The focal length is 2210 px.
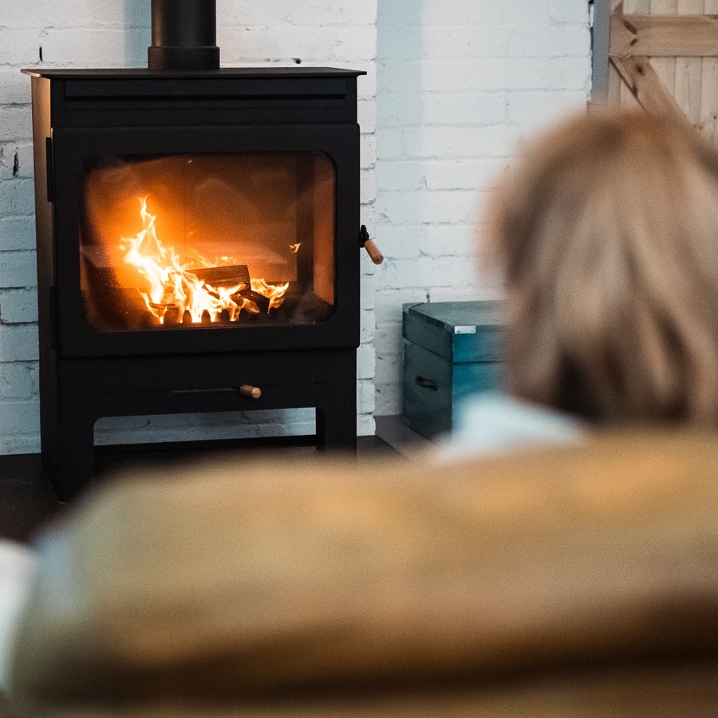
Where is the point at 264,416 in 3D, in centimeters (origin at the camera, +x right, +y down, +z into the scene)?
(-24, 15, 570)

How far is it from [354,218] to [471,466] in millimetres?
3883

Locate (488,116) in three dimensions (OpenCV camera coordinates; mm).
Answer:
(356, -664, 6066)

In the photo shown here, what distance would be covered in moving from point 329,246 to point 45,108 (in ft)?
2.36

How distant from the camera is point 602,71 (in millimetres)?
6079

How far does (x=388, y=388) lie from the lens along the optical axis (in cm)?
625

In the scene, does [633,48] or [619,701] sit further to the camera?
[633,48]

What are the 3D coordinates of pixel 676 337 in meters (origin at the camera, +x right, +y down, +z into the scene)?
(0.18, -0.01, 1.28)

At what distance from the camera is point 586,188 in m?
1.31

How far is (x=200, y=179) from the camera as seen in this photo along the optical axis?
499cm

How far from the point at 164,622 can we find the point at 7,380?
462 cm

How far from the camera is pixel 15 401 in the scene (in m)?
5.51

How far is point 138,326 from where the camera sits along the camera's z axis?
16.0 feet

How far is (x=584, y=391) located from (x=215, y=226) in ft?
12.4

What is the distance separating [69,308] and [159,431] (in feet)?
3.15

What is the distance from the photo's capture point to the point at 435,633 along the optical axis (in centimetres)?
98

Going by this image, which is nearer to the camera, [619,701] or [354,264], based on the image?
[619,701]

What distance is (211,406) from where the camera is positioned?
4990 millimetres

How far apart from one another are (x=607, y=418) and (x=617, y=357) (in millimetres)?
62

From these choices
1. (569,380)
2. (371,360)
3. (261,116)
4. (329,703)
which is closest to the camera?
(329,703)

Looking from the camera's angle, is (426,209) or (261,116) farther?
(426,209)

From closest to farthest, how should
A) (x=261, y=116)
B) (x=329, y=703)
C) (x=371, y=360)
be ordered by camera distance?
(x=329, y=703)
(x=261, y=116)
(x=371, y=360)

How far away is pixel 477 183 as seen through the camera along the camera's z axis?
20.1ft
